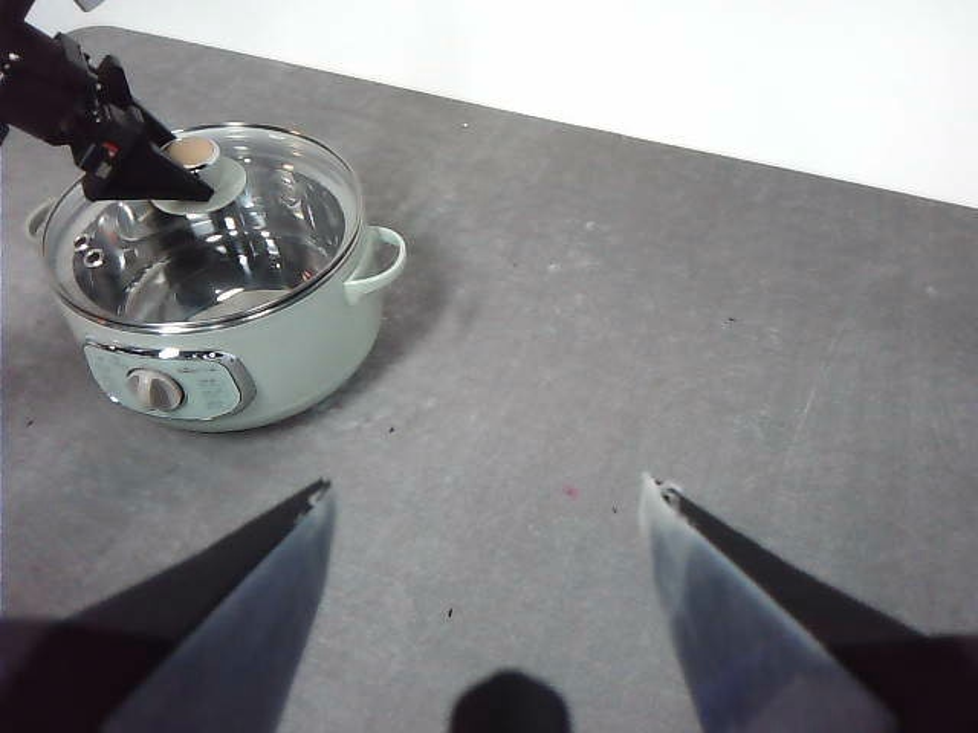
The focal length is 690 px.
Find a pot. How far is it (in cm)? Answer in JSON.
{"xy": [307, 368], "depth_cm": 52.5}
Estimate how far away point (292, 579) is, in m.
0.104
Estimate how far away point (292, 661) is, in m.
0.109
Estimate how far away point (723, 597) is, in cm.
9.8
